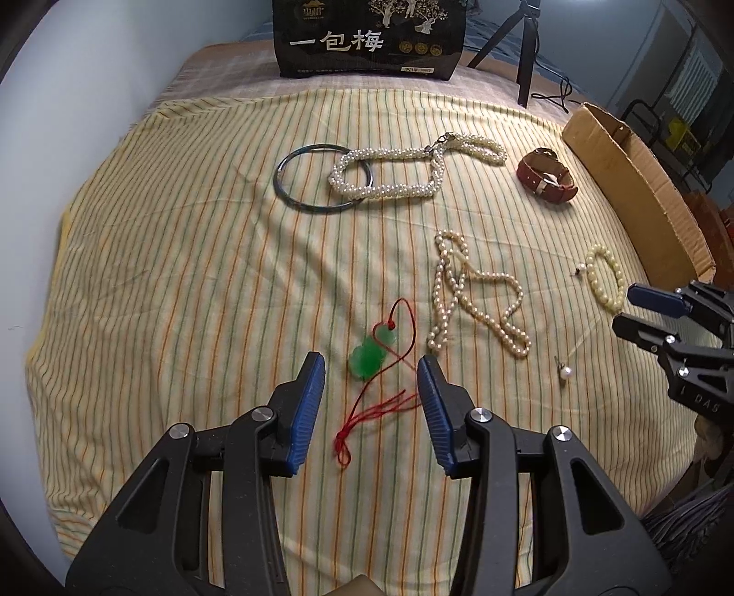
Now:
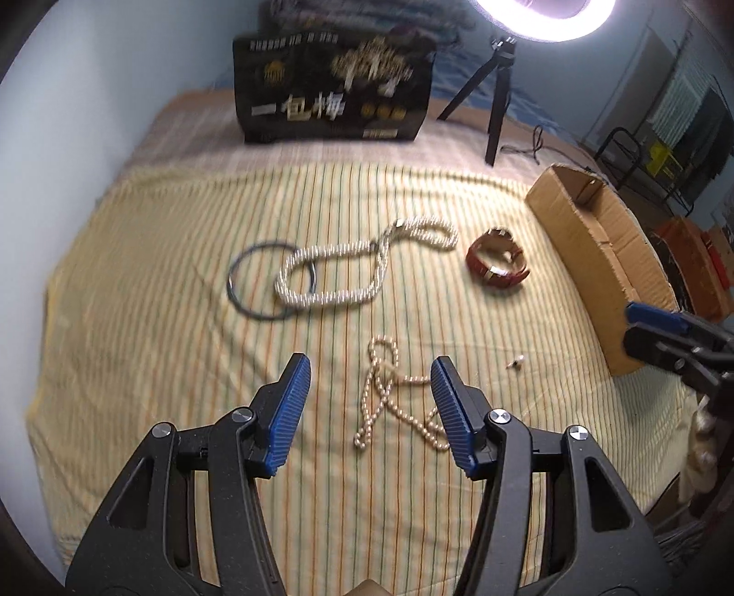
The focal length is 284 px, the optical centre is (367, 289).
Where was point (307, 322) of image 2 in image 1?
[366, 214]
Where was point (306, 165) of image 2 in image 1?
[349, 88]
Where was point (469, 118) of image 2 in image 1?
[497, 68]
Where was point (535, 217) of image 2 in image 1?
[572, 151]
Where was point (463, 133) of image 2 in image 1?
[494, 78]
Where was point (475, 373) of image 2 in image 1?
[543, 276]
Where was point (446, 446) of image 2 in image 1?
[523, 353]
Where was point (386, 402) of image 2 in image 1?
[460, 298]
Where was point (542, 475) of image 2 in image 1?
[612, 397]
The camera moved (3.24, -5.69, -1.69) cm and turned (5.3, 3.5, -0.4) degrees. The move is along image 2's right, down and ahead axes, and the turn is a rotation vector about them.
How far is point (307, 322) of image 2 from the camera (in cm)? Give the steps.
Match in image 1: (366, 214)
Lens distortion: small
Corrected for the turn = (366, 214) rotated by (-5.3, -3.5, 0.4) degrees = (349, 241)
Parallax in y = 241 - 322 = -81 px
Pixels from centre = 241 - 289 = -48 px
Depth = (focal length × move down - pixels from centre × move ahead) / parallax = (284 × (-5.69) - (-48) × (-1.69)) / (-81) = (-1615.96 - 81.12) / (-81) = -1697.08 / (-81) = 21.0 cm
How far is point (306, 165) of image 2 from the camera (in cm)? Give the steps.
Match in image 1: (349, 88)
Lens distortion: too large to triangulate
Depth ≈ 28.3 cm
